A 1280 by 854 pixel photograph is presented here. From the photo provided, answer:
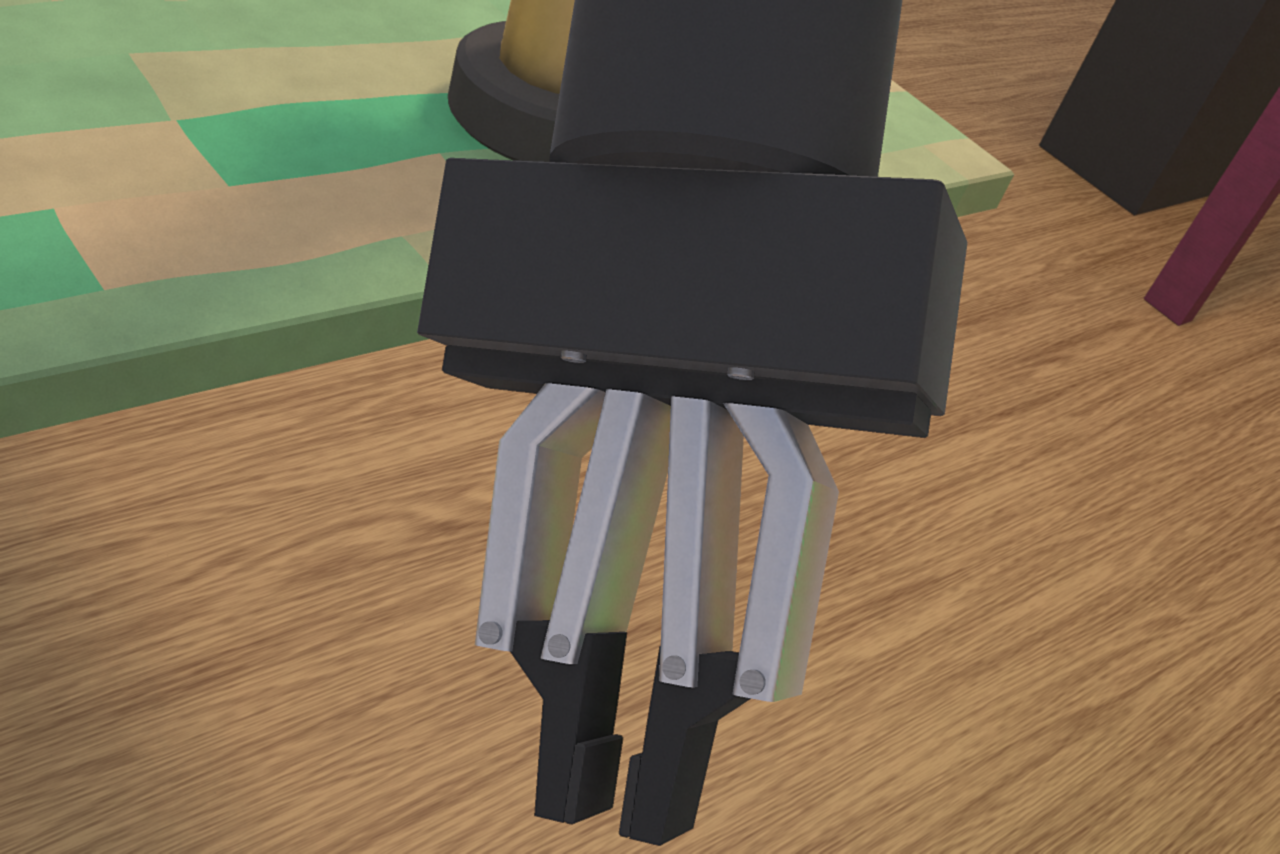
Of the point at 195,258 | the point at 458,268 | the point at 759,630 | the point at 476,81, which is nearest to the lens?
the point at 759,630

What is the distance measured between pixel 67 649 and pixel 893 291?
1.388 metres

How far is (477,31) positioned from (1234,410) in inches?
83.85

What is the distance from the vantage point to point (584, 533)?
25.2 centimetres

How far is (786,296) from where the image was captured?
0.776 ft

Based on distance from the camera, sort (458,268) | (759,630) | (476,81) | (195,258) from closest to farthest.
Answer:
(759,630) → (458,268) → (195,258) → (476,81)

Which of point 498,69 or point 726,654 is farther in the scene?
point 498,69

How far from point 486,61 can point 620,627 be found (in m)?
0.482

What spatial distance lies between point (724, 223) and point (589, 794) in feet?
0.370

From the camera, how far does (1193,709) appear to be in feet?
5.993

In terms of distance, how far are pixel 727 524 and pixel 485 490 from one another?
152.7cm

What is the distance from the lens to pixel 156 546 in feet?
5.095

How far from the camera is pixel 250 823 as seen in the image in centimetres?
132.9

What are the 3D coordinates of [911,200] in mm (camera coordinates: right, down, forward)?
(48, -40, 231)

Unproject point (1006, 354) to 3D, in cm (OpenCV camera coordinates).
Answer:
(66.7, -13.2, 238.5)

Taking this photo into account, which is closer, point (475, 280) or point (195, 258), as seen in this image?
point (475, 280)

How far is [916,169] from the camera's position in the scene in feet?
2.653

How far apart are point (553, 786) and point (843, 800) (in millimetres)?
1375

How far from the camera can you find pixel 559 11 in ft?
2.140

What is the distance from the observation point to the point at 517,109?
0.665 metres

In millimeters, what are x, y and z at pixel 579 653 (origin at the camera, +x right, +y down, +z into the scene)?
(-12, 44, 252)

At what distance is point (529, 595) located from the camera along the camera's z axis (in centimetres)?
26.3
